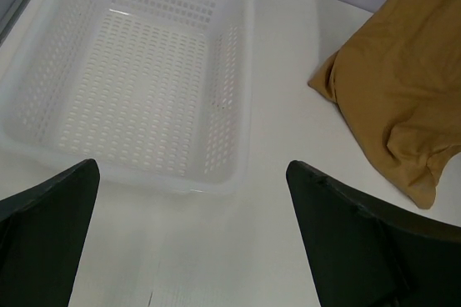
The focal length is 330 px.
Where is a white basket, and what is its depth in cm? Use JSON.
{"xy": [127, 75], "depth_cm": 48.2}
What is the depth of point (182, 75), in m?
0.509
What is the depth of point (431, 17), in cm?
53.4
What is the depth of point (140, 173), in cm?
31.5
